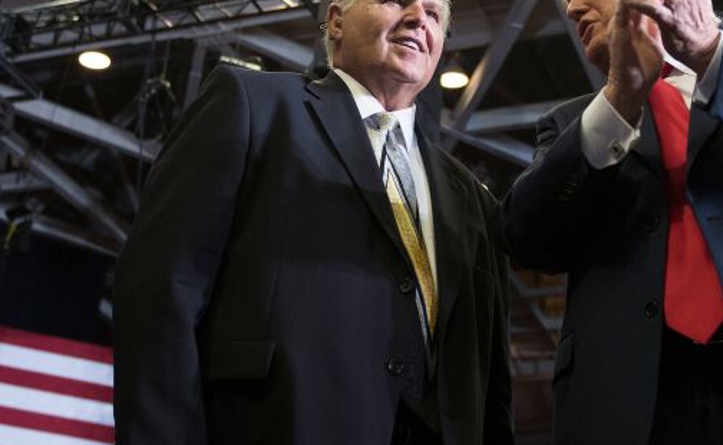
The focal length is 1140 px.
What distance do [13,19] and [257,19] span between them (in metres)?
1.74

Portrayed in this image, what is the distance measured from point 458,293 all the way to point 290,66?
7723 millimetres

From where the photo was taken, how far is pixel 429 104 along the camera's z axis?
6117 millimetres

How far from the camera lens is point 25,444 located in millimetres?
7447

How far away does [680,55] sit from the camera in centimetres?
154

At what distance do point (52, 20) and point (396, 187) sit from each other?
6.80m

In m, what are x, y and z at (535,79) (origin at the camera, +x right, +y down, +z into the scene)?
(1.56, -1.28, 10.38)

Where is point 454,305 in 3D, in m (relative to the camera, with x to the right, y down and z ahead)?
(0.15, 0.13, 1.81)

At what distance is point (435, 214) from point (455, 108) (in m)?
8.39

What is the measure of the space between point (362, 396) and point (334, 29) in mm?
813

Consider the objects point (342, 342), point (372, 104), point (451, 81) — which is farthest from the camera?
point (451, 81)

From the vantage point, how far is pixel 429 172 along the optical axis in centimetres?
200

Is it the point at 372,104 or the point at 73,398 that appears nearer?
the point at 372,104

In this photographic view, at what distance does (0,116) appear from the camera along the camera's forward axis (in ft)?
26.9

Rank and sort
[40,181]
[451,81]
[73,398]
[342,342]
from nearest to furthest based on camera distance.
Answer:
1. [342,342]
2. [73,398]
3. [451,81]
4. [40,181]

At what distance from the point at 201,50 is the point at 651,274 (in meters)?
7.86

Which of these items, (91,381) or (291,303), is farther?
(91,381)

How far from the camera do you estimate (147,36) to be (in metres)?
8.17

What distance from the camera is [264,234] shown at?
1714 mm

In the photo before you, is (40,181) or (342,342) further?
(40,181)

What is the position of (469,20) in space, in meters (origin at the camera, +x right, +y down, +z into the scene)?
(0.84, -1.56, 8.96)

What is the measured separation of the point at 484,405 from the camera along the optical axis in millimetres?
1853

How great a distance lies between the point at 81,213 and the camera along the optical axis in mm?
13172
